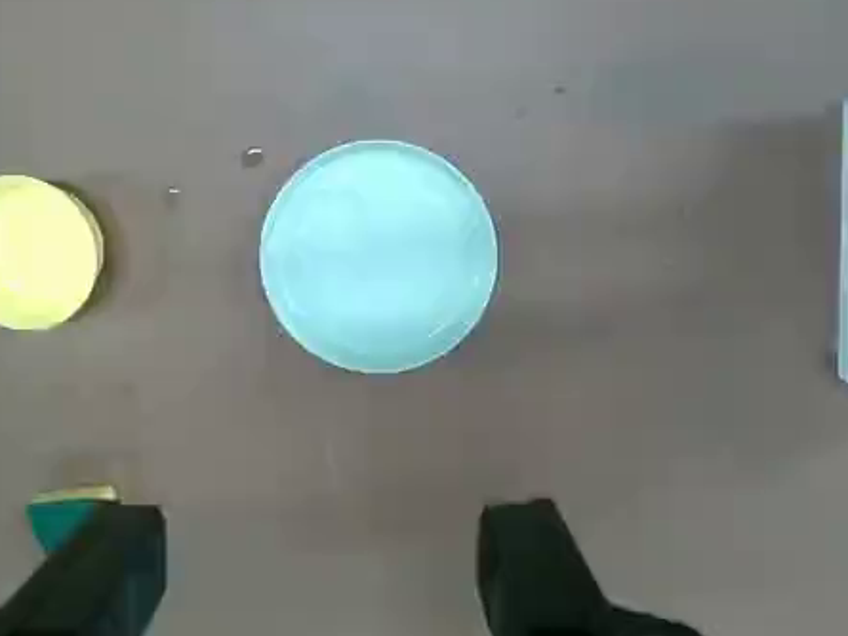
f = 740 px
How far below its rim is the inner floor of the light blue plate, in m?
About 0.014 metres.
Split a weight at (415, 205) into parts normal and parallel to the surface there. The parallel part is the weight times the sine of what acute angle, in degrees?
About 1 degree.
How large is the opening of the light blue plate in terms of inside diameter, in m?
About 0.173 metres.
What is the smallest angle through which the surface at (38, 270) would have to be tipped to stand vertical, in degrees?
About 88 degrees.
